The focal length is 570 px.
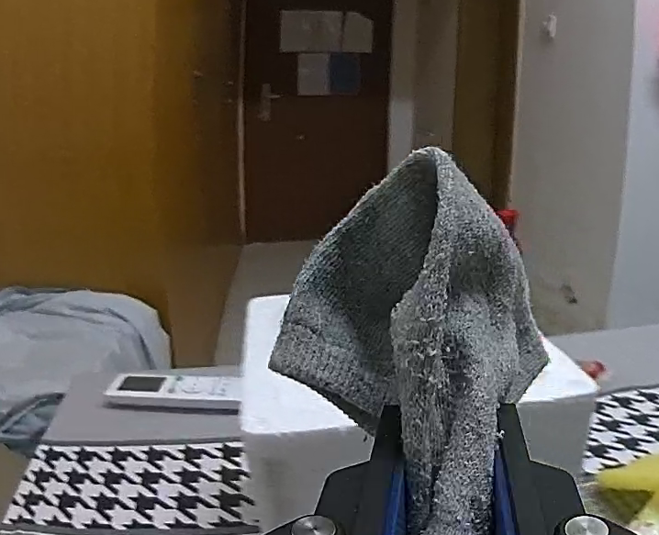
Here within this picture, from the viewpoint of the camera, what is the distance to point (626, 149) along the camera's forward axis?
4.559 feet

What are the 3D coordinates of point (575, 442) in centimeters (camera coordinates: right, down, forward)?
(12.2, 9.0, 25.6)

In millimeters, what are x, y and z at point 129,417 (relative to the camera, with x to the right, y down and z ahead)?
(-209, 149, 541)

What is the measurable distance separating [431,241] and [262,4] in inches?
157.10

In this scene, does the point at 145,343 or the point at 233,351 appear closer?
the point at 145,343

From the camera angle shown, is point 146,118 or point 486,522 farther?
point 146,118

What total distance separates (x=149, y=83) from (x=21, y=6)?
1.506ft

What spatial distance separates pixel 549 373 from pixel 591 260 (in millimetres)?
1514

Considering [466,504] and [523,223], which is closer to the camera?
[466,504]

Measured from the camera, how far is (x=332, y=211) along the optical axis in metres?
4.087

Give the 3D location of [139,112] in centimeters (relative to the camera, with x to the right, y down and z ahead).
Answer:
(-50.1, -39.1, 136.7)

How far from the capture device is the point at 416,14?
145.35 inches

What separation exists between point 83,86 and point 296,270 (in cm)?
226.1

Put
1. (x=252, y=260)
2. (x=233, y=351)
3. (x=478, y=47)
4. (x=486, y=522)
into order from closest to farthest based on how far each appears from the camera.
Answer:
(x=486, y=522) < (x=233, y=351) < (x=478, y=47) < (x=252, y=260)

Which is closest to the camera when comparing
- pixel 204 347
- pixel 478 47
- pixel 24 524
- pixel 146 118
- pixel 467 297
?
pixel 467 297

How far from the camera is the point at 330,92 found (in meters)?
3.836

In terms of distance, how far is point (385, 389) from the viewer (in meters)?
0.110

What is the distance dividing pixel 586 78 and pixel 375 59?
2419 mm

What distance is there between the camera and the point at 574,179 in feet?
5.580

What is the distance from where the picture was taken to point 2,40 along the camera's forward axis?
1.269 meters

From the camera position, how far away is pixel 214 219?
2.605 meters

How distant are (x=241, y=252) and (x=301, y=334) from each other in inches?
148.44

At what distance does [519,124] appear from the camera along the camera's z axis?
6.907ft
